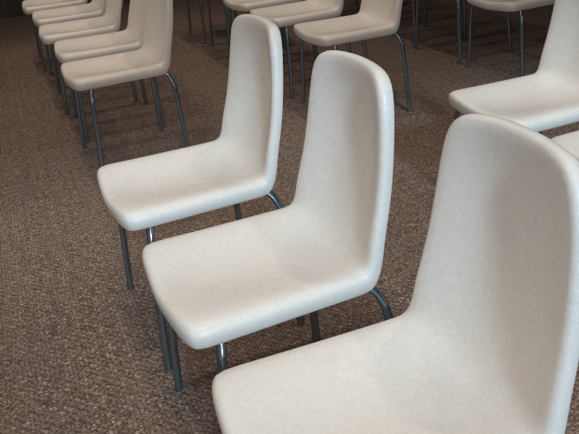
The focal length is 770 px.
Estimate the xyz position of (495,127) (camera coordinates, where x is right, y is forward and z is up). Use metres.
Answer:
(0.34, 1.26, 0.15)

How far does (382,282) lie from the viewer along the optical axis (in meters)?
2.56

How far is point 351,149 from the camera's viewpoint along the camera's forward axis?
1840mm

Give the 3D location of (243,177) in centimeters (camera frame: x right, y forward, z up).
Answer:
(-13, 227, 12)

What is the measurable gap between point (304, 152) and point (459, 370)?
2.55ft

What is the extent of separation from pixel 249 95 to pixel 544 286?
139 centimetres

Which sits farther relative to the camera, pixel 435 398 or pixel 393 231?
pixel 393 231

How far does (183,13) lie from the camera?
24.0ft

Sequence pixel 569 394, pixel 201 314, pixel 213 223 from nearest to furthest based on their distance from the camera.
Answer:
pixel 569 394
pixel 201 314
pixel 213 223

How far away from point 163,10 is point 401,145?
1.33 m

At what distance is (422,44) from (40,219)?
3154 mm

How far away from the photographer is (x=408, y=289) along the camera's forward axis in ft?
8.23

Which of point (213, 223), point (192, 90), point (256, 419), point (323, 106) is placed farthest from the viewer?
point (192, 90)

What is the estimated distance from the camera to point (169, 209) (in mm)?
2120

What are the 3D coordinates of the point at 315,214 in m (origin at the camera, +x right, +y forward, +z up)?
(0.07, 1.96, 0.01)

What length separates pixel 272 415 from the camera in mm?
1341

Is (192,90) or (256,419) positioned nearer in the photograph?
(256,419)

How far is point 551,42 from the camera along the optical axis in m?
2.85

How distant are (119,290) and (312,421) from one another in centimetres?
150

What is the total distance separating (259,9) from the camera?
4.64 m

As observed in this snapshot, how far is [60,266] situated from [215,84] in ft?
7.55

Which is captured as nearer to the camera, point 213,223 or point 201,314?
point 201,314

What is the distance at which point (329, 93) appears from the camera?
6.11 feet
